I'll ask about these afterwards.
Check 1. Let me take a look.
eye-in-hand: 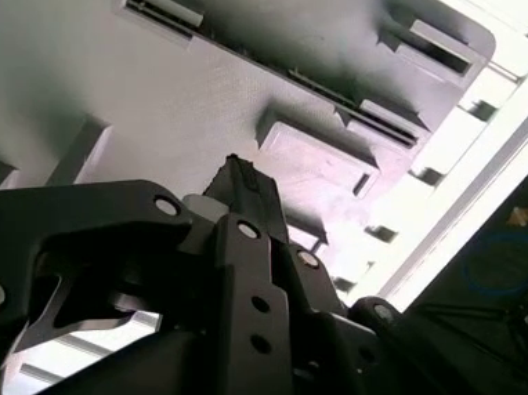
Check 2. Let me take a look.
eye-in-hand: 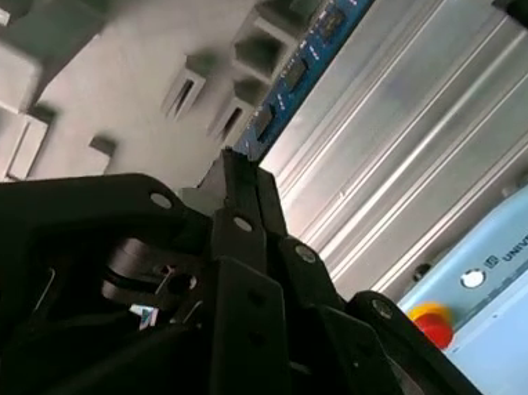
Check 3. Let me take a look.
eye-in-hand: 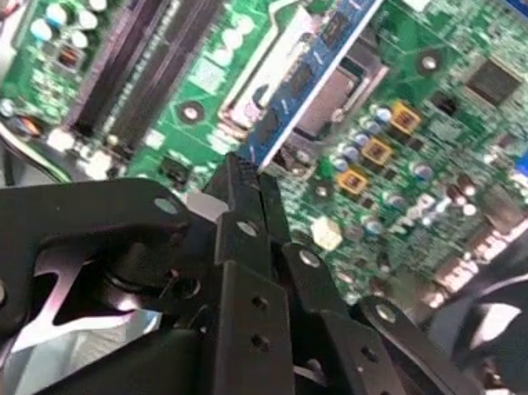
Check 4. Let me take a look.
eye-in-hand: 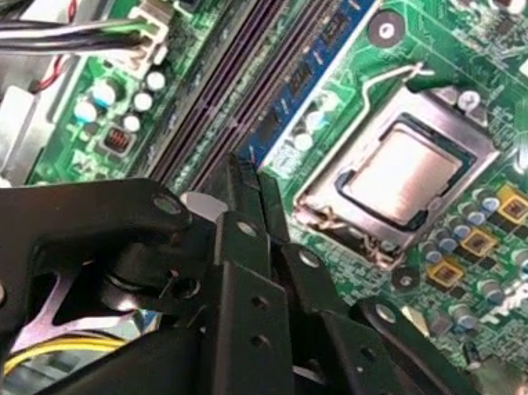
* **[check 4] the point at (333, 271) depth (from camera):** 236 millimetres
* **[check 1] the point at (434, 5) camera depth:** 246 millimetres
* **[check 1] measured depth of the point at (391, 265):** 318 millimetres
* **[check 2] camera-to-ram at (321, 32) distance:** 170 millimetres
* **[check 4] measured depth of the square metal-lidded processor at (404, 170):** 206 millimetres
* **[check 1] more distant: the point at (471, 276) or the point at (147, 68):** The point at (471, 276)
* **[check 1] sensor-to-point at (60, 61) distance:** 245 millimetres
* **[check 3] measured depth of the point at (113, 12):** 223 millimetres
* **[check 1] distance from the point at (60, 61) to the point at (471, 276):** 1248 millimetres
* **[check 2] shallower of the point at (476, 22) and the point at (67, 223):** The point at (67, 223)
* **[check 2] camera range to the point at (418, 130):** 401 millimetres
